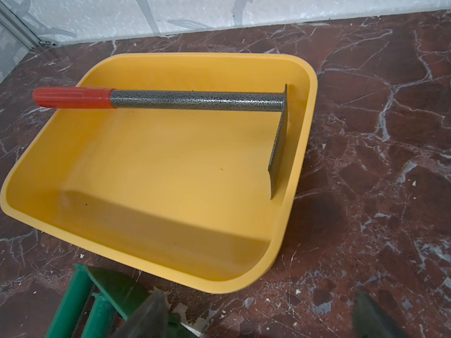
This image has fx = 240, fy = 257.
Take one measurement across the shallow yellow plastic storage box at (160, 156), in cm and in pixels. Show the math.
Actual size ≈ 25.4 cm
Opposite edges: (125, 264), (194, 53)
Size in the image = √((194 − 125)² + (264 − 53)²) = 222 px
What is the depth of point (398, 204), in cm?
25.2
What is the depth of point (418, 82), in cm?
31.7
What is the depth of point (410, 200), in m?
0.251
